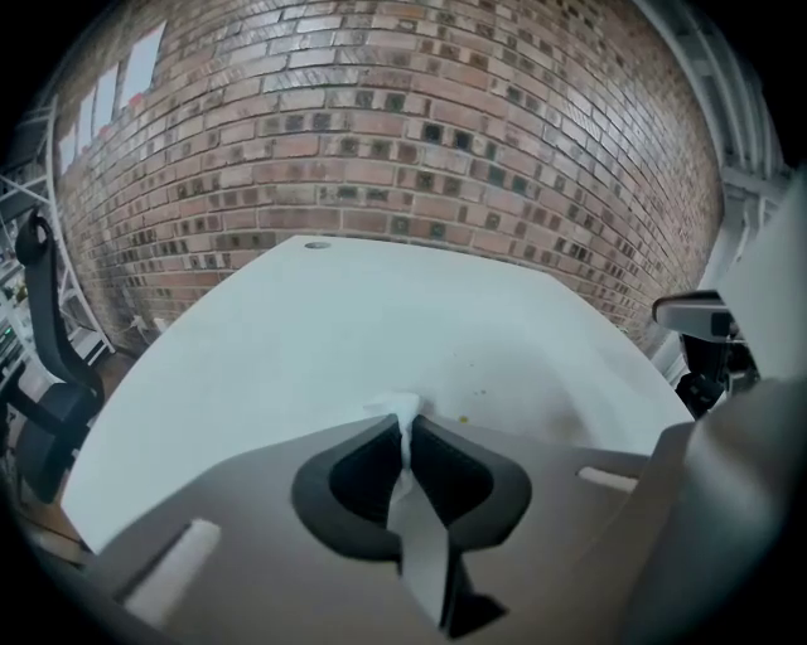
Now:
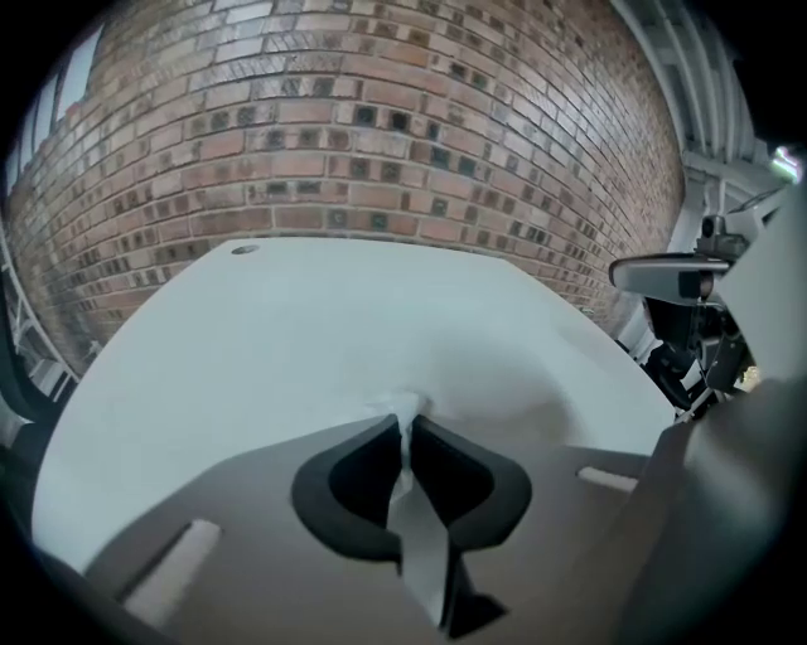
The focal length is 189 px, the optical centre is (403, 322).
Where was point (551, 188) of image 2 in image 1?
[594, 207]
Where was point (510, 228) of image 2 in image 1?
[554, 244]
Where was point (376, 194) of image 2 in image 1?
[437, 206]
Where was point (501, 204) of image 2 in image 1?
[548, 221]
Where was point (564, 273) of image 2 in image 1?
[602, 291]
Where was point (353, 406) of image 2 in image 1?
[461, 377]
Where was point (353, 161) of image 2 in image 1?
[419, 174]
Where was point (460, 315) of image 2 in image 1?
[521, 319]
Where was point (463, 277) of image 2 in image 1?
[516, 288]
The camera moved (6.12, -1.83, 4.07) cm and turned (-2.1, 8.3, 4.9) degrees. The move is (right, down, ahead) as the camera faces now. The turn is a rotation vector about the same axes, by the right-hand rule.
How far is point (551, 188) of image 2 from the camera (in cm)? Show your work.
Match in image 1: (594, 207)
Lens distortion: too large to triangulate
Depth by eye: about 46.0 cm
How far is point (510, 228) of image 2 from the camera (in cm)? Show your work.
Match in image 1: (554, 244)
Lens distortion: too large to triangulate
Depth by eye: about 52.7 cm
